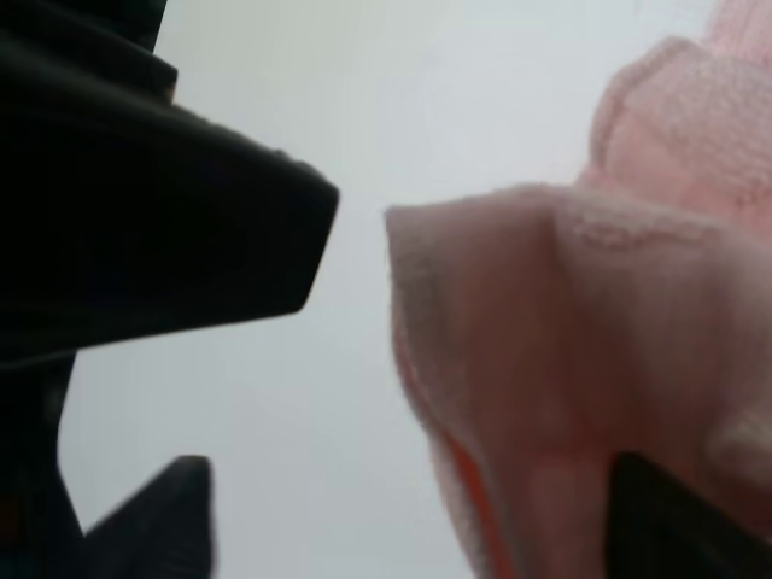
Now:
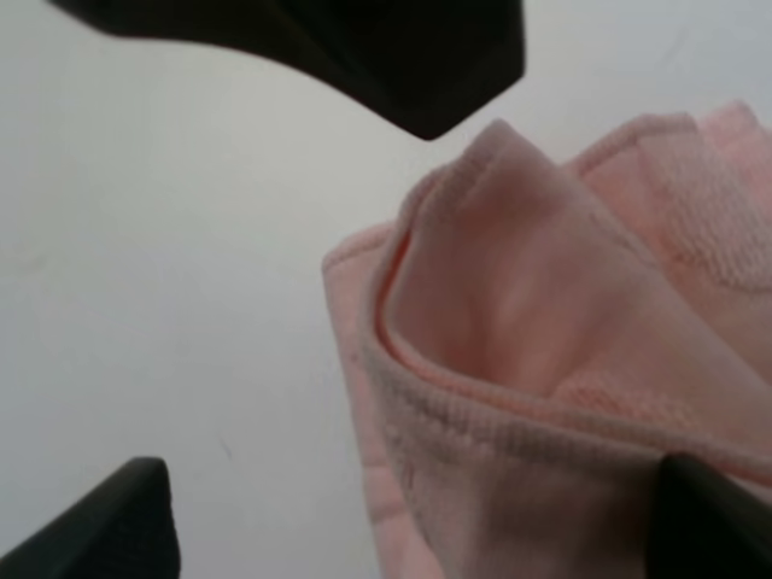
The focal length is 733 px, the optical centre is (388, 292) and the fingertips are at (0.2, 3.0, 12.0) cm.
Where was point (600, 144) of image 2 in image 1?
[593, 132]
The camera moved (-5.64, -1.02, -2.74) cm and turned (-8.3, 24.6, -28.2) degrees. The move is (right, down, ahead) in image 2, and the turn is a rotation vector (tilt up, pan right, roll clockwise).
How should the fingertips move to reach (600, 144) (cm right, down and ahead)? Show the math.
Same point in image 1: (593, 132)
Lens distortion: small
With the camera's turn undone = (593, 132) rotated by (8.3, -24.6, 28.2) degrees = (362, 70)
Parallax in x = 362 - 600 = -238 px
Pixels from centre = 362 - 388 = -26 px
Depth = (focal length * move right - pixels from centre * move ahead) / parallax = (733 * (-5.64) - (-26) * (-2.74)) / (-238) = (-4134.12 - 71.24) / (-238) = -4205.36 / (-238) = 17.7 cm
Right of the camera = (x - centre x) * depth / focal length = (600 - 388) * 17.7 / 733 = 5.1 cm
Down from the camera = (y - centre y) * depth / focal length = (144 - 292) * 17.7 / 733 = -3.6 cm
From the fingertips = (right, down, depth) - fingertips = (5.1, -3.6, 17.7) - (0.2, 3.0, 12.0) = (4.9, -6.6, 5.7) cm
Would closing now pinch that exact spot? no
